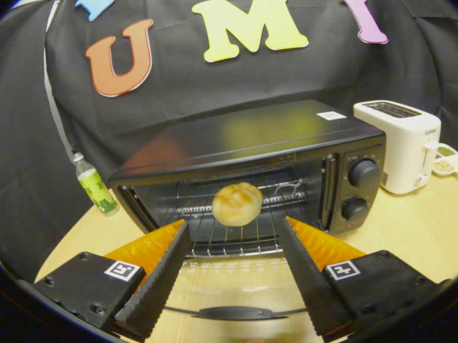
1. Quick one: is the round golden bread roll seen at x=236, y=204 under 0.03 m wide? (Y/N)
N
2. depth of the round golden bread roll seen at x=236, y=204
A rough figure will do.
about 23 cm
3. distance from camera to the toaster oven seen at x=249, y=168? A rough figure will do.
about 18 cm
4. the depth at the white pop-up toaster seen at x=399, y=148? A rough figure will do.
about 23 cm
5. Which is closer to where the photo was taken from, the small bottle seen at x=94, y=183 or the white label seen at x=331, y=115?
the white label
